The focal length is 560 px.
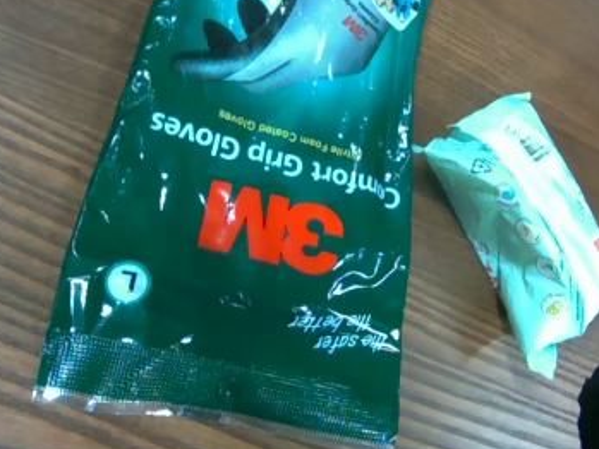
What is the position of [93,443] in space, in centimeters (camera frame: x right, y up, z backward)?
(-7.4, -7.8, -19.9)

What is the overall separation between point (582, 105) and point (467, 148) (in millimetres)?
131

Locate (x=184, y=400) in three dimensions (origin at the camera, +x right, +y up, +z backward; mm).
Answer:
(-42, -64, -205)

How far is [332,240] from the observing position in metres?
0.23

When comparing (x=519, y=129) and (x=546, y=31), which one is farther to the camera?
(x=546, y=31)

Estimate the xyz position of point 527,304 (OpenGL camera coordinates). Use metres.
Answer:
(0.103, -0.036, -0.253)

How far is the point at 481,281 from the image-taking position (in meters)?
0.28

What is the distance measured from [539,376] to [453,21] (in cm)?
19.7

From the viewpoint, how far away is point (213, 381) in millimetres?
209

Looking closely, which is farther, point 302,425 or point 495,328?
point 495,328

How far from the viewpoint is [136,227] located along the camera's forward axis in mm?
208

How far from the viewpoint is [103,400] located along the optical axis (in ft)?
0.65

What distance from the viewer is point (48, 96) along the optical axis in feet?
0.71

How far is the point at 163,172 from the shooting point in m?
0.22

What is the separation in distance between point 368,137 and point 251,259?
7.8cm

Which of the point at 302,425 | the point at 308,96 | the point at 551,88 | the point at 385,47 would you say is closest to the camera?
the point at 302,425

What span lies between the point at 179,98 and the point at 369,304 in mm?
115

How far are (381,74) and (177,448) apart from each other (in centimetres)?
18.3

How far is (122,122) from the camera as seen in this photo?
0.709 ft

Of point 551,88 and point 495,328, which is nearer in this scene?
point 495,328

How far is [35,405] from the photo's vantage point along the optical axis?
0.638 feet

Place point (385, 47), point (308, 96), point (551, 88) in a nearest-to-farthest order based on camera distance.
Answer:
point (308, 96) < point (385, 47) < point (551, 88)
